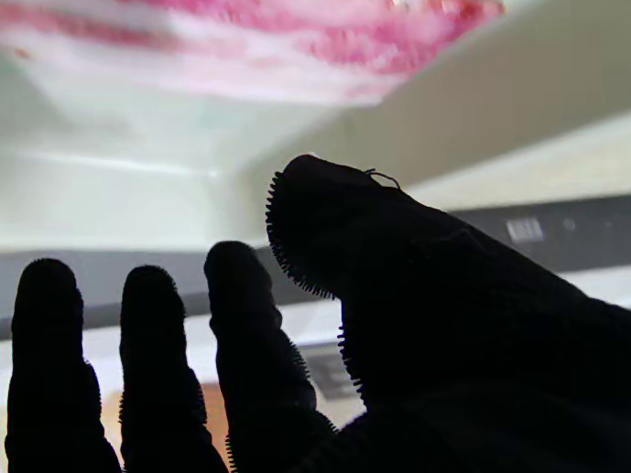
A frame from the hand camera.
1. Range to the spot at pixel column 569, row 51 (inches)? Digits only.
6
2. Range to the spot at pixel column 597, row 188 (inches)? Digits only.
18
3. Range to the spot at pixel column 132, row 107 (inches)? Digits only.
7
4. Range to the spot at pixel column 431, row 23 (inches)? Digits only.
6
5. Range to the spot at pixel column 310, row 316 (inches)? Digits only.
17
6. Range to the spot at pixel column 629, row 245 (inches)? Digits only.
19
